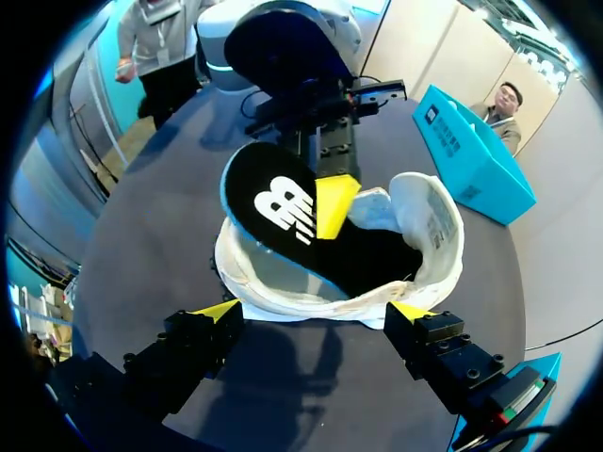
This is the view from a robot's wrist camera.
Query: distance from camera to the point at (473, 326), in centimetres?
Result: 22.9 cm
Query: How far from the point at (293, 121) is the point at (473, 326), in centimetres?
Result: 39.1 cm
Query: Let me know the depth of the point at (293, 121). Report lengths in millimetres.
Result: 136 mm
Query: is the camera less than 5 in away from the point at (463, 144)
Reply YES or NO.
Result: NO
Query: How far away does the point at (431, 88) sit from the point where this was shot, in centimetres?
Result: 39.7 cm
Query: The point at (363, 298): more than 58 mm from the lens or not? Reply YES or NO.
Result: YES
